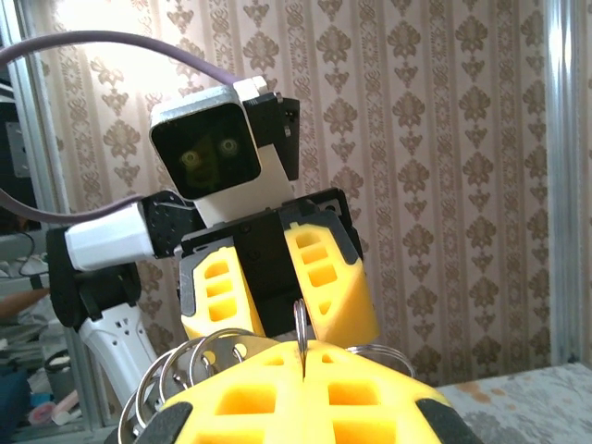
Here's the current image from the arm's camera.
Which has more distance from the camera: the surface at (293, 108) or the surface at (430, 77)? surface at (430, 77)
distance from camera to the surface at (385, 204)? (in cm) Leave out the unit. 74.7
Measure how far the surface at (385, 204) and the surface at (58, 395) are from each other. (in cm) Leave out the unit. 81.9
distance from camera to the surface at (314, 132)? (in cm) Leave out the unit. 71.6
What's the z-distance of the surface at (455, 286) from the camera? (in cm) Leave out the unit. 78.5
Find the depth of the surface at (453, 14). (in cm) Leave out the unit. 71.6
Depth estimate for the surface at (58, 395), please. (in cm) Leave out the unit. 78.2
